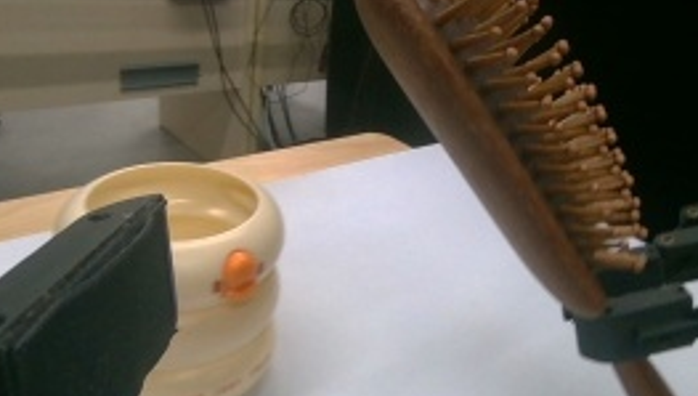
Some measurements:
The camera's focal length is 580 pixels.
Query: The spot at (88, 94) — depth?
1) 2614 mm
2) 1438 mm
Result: 2) 1438 mm
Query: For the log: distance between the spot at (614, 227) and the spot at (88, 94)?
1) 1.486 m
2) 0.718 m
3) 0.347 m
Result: 1) 1.486 m
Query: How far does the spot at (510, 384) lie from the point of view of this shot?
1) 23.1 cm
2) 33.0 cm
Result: 2) 33.0 cm
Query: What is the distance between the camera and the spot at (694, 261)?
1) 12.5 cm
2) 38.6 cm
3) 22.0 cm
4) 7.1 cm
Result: 3) 22.0 cm
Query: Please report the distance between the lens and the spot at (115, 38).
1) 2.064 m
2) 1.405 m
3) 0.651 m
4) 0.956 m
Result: 2) 1.405 m
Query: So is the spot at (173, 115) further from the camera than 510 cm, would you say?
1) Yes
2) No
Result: 2) No
